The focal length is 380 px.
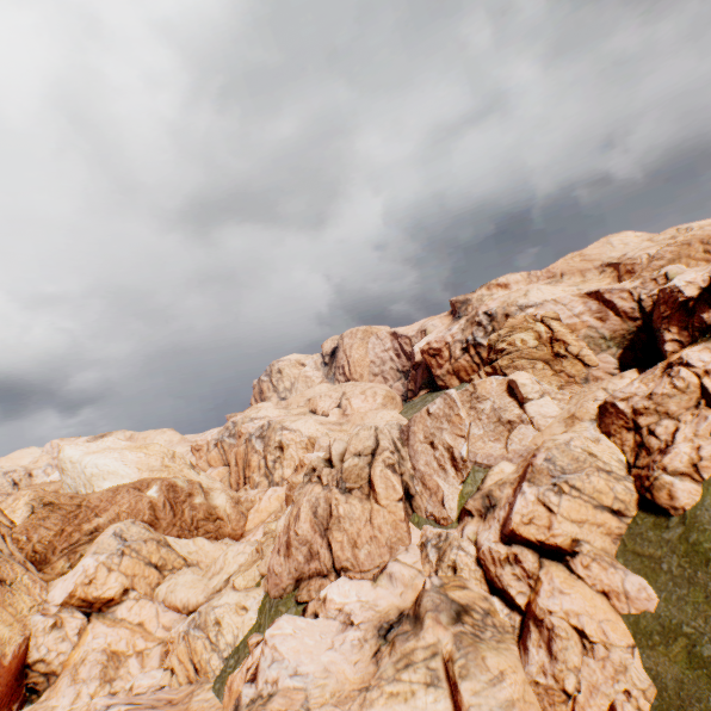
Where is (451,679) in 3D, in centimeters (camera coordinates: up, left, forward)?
(-1260, -375, 1500)

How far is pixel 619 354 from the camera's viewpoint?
26698 millimetres

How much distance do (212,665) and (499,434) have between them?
80.6 ft

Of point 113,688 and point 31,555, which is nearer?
point 113,688

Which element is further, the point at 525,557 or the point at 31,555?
the point at 31,555

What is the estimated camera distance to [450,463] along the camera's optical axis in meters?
26.2

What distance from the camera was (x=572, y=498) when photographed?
60.0 ft

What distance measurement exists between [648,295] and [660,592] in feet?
62.5

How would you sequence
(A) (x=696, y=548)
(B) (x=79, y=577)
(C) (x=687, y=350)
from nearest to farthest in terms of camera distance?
1. (A) (x=696, y=548)
2. (C) (x=687, y=350)
3. (B) (x=79, y=577)

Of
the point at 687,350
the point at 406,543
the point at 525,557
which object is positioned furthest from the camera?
the point at 406,543

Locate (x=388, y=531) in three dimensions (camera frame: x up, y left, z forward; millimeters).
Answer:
(-11299, -2126, 24623)

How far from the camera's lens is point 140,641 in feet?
105

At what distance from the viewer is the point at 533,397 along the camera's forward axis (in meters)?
26.0

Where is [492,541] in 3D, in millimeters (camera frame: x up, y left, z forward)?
(-9567, -7047, 19698)

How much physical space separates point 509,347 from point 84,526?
46.2 m

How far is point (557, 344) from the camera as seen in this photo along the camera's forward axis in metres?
29.0

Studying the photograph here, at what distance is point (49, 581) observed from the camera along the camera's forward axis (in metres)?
36.8

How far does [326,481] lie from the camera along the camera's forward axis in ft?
96.3

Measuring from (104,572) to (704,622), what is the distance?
43.0 metres

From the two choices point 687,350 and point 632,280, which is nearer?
point 687,350

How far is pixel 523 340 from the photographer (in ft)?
97.8

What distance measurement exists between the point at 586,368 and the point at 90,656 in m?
43.7

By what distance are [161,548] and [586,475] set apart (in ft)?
135
